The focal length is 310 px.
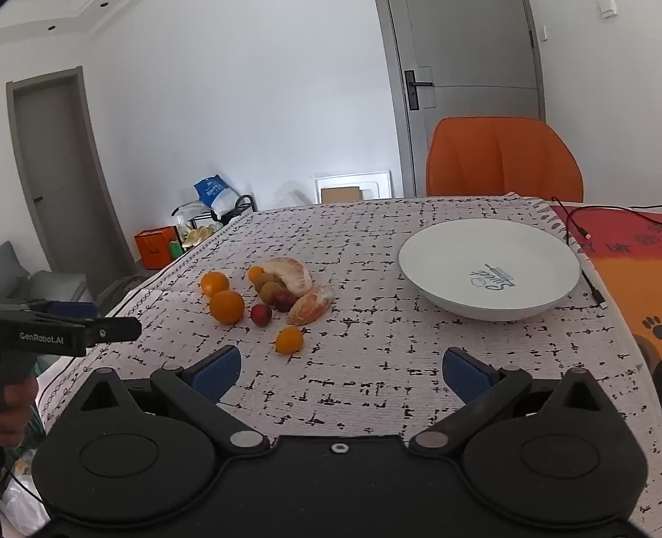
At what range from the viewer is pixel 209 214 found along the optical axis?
2.046m

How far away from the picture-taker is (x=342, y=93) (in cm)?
161.3

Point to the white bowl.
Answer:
(543,298)

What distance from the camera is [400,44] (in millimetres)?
1377

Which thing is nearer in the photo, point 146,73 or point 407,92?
point 407,92

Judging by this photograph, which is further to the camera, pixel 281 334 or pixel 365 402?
pixel 281 334

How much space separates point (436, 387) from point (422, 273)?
0.148 metres

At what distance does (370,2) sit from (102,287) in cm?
289.2

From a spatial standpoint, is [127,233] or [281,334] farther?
[127,233]

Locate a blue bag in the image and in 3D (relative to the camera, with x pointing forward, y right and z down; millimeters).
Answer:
(209, 189), at (1938, -801, -523)

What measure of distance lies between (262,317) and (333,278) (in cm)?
11.2

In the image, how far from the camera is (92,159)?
6.577 ft

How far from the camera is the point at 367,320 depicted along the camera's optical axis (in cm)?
31.2

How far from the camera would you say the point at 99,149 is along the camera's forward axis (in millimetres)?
2142

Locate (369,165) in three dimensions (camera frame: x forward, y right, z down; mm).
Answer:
(1785, 222, -609)

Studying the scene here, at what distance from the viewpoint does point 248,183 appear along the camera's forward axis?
2.061 metres

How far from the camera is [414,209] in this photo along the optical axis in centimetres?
55.4

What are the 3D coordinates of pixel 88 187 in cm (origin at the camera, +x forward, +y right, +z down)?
(201.3, -203.9, -68.7)

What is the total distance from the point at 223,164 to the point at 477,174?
1.773 metres
